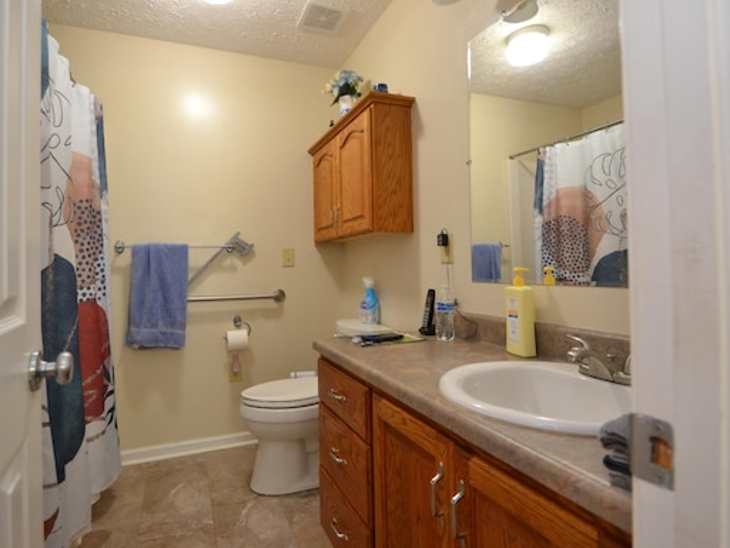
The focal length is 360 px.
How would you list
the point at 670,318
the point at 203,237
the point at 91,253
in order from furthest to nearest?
the point at 203,237
the point at 91,253
the point at 670,318

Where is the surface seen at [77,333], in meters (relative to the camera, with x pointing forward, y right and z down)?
(1.26, -1.08, 0.22)

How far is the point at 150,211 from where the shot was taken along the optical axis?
203 centimetres

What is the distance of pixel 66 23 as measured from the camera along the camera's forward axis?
1818 mm

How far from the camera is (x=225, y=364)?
7.32ft

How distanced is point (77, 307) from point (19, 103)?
1.01 m

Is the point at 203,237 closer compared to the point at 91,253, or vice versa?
the point at 91,253

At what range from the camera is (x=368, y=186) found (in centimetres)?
169

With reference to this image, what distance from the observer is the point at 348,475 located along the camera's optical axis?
118 cm

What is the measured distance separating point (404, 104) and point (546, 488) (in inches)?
62.4

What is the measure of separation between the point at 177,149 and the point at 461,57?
1.65 m

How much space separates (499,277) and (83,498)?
1705mm

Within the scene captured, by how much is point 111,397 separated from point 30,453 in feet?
3.96

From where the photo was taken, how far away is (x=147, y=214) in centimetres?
202

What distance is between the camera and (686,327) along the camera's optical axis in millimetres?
328

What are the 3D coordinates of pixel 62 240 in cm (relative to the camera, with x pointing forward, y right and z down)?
(119, -109, -12)

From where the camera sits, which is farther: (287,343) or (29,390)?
(287,343)

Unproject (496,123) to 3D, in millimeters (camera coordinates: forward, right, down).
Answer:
(1318, 454, -533)

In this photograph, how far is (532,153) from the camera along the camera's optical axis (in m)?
1.20

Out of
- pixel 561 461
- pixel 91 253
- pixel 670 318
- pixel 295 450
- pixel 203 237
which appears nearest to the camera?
pixel 670 318

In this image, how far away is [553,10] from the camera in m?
1.12

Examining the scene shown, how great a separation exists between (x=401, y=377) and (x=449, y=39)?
4.48ft

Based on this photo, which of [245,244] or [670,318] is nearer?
[670,318]
